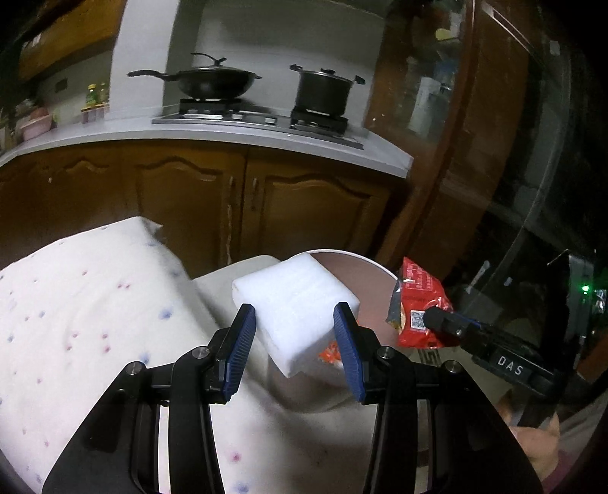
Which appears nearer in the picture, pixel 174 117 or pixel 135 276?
pixel 135 276

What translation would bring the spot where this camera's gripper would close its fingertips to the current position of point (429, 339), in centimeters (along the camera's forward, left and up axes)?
(3.2, -11.5, -4.1)

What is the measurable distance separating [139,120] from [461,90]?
3.607 ft

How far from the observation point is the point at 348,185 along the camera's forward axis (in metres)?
0.68

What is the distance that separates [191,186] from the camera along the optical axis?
67.4 centimetres

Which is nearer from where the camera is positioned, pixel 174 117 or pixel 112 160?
pixel 112 160

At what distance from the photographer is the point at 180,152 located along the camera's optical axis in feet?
2.00

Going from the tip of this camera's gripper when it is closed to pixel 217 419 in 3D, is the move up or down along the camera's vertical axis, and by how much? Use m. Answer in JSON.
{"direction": "down", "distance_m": 0.116}

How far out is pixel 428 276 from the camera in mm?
186

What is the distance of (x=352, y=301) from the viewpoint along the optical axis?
129 millimetres

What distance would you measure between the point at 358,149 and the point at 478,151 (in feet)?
1.22

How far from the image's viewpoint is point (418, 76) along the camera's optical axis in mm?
637

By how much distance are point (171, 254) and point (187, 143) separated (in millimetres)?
426

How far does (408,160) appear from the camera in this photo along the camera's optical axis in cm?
59.2

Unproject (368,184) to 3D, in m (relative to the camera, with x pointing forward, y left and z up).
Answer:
(0.676, -0.232, 0.200)

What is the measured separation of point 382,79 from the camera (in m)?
0.84

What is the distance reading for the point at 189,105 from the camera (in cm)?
70.8

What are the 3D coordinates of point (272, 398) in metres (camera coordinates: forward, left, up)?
(0.216, 0.022, -0.161)

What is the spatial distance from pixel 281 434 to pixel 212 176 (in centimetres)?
67.1

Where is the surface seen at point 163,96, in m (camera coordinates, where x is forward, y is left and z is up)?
(0.727, 0.551, 0.651)

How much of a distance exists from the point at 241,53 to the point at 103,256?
1112mm

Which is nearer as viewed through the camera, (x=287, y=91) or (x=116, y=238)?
(x=116, y=238)

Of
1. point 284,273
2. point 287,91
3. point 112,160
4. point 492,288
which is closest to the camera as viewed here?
point 284,273

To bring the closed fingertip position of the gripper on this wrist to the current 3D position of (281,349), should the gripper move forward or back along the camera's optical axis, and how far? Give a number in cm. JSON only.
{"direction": "back", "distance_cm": 2.7}

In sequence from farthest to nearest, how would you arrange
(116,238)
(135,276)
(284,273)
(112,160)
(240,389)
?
1. (112,160)
2. (116,238)
3. (135,276)
4. (240,389)
5. (284,273)

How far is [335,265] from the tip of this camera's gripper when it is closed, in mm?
248

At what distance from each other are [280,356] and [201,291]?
48.6 centimetres
